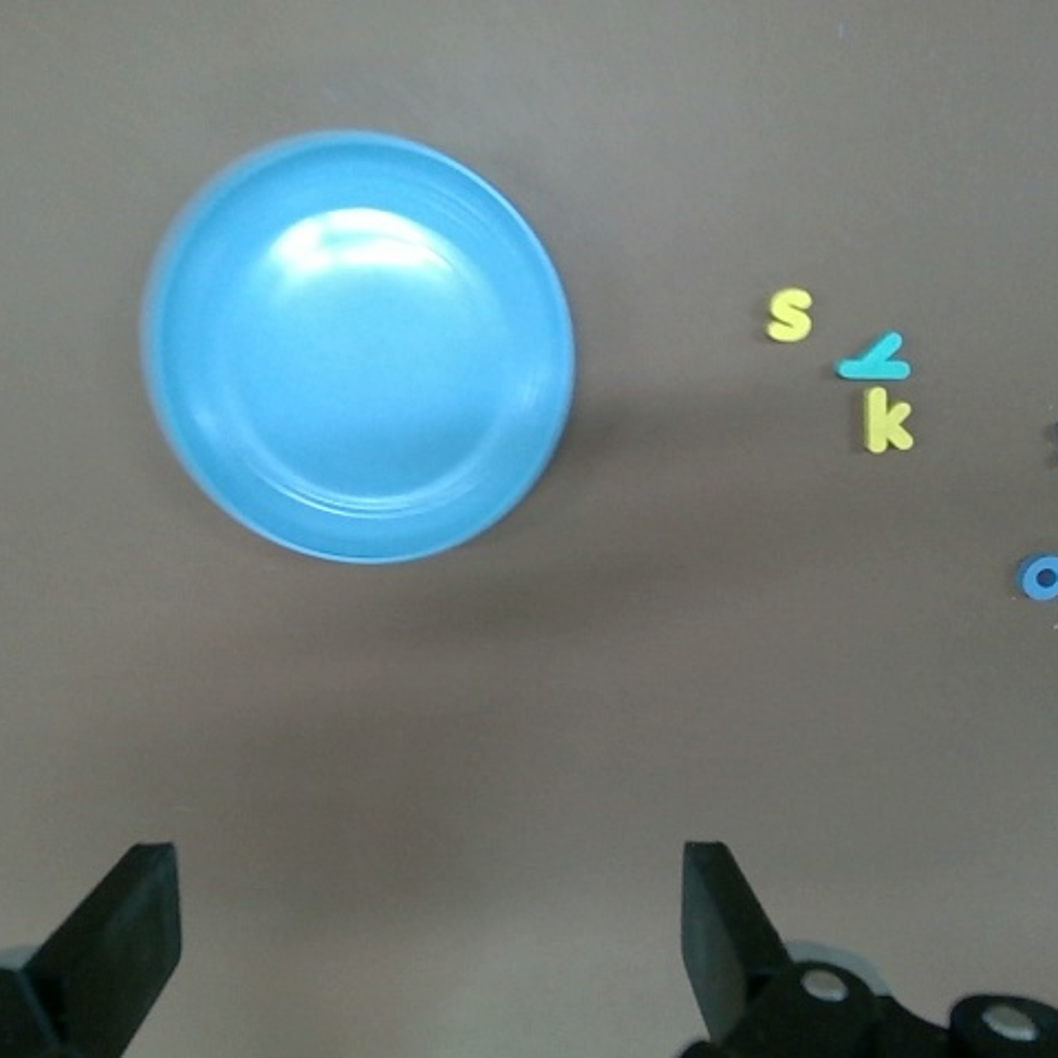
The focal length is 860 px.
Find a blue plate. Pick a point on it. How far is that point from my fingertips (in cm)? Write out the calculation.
Where the fingertips would meet: at (433, 861), depth ≈ 16.4 cm
Blue plate: at (360, 336), depth ≈ 41.0 cm
Ahead = object depth − fingertip depth = 41.0 − 16.4 = 24.6 cm
Right of the fingertips ≈ -5.1 cm
Down from the fingertips ≈ -15.9 cm
Distance = √(ahead² + right² + down²) = √(24.6² + (-5.1)² + (-15.9)²) = 29.7 cm
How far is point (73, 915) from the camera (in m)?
0.123
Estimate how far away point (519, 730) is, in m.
0.481
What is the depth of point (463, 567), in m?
0.453
